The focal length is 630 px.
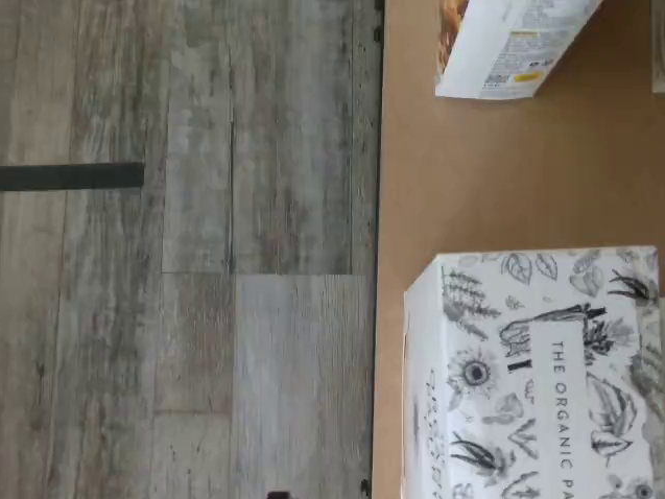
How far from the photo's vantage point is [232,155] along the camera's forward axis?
45.8 centimetres

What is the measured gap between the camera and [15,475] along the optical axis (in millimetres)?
433

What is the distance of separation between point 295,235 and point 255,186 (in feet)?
0.152

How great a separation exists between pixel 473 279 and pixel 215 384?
0.292 metres

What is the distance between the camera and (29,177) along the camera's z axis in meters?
0.463

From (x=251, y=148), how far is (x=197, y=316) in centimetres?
12.6

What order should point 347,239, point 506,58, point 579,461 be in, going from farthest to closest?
point 347,239 > point 506,58 > point 579,461

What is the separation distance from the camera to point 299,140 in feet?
1.501

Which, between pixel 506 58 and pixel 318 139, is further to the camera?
pixel 318 139

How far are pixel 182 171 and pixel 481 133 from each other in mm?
214

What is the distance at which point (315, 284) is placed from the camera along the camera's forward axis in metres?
0.443

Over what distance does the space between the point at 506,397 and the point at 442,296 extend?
0.033m

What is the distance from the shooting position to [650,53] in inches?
14.84

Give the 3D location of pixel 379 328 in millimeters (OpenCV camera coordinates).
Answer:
(27, 46, 364)

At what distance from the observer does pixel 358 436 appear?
427mm

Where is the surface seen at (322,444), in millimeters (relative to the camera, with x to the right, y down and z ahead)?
(-7, 132, 427)

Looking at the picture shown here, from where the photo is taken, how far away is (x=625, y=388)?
0.567ft

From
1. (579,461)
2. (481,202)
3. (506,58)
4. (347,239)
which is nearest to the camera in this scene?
(579,461)

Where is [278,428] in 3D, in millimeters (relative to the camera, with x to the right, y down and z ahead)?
(-37, 122, 430)

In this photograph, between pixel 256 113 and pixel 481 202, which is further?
pixel 256 113

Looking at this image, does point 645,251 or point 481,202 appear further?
point 481,202

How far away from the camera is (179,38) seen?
472 millimetres

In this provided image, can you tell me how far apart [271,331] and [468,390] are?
0.273 m
